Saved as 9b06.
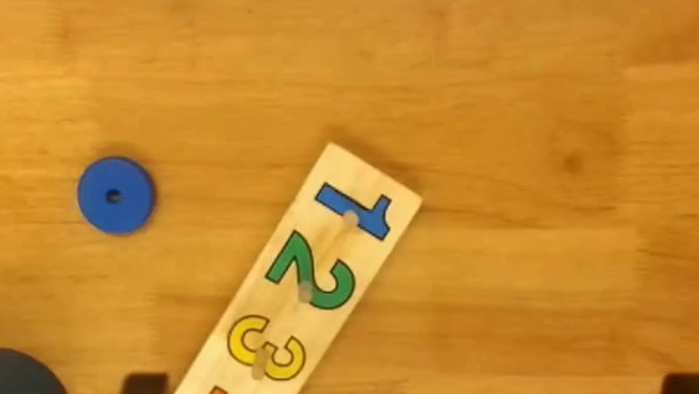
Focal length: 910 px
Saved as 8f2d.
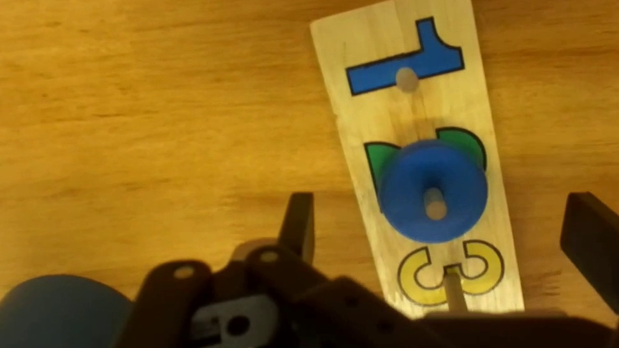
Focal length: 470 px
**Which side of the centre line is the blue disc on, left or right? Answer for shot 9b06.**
Left.

